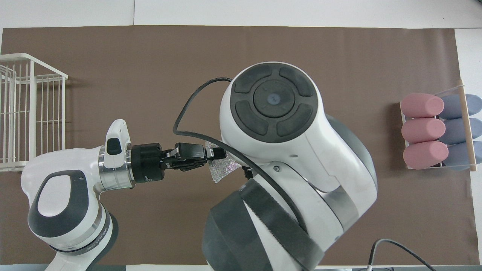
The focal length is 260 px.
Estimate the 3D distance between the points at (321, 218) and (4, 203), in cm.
104.8
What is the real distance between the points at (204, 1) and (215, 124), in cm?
44.3
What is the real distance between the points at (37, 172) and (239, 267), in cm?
41.9
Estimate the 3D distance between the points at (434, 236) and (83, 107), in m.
1.22
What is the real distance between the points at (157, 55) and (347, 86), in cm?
65.8
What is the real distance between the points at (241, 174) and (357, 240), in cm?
42.3
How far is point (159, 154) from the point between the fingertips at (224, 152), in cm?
12.8
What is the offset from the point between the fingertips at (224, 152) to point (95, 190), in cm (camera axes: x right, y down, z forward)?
-22.3, 6.1, -8.0
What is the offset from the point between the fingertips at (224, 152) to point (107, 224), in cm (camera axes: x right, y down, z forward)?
-21.0, 12.8, -6.3
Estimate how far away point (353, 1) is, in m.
0.92
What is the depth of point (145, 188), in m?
0.84
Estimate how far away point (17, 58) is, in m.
0.71
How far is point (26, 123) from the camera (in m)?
0.70
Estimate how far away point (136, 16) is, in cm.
90.7
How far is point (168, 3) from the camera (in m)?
0.92
